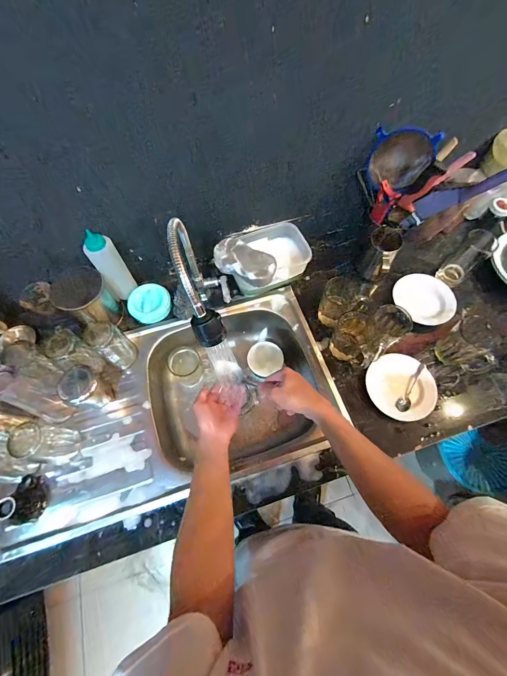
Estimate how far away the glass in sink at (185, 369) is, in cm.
75.5
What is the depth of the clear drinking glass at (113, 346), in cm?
65.4
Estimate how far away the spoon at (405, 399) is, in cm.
63.8
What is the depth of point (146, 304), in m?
0.731
